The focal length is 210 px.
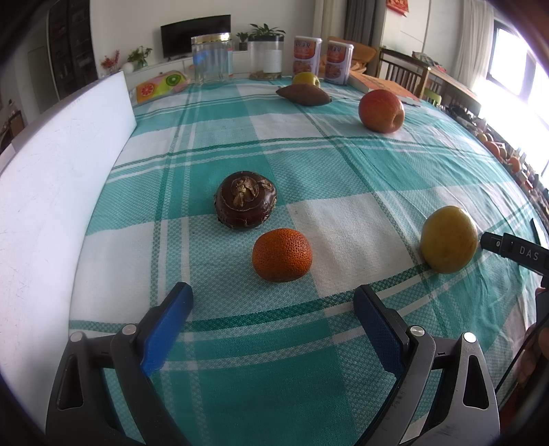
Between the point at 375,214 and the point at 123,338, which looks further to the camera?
the point at 375,214

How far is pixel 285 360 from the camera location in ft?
0.303

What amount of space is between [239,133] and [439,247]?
0.737ft

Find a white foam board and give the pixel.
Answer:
(61, 178)

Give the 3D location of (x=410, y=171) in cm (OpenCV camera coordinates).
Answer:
(16.2, -6.5, 20.3)

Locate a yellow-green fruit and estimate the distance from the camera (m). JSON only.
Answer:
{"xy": [306, 79], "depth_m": 0.300}

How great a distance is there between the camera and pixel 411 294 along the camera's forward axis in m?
0.113

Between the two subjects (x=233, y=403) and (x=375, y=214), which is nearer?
(x=233, y=403)

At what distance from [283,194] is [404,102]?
521 mm

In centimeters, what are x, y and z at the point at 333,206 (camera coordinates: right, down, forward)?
(4.8, -1.7, 15.9)

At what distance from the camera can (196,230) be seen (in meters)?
0.141

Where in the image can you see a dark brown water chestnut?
[245,201]

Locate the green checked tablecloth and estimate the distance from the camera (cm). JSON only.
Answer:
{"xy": [260, 154], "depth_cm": 19.8}

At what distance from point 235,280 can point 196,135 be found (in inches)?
7.43

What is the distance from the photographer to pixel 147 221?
143 millimetres

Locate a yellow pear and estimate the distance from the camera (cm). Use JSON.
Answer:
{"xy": [448, 239], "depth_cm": 10.3}

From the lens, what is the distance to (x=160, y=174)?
17.7 cm

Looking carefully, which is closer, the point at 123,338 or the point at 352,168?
the point at 123,338

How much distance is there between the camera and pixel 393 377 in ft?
0.267

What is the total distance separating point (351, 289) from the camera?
0.117 meters

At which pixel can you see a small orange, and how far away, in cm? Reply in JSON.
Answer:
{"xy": [281, 255], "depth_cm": 10.2}

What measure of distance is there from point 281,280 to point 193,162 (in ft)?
0.474

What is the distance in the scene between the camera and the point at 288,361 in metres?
0.092
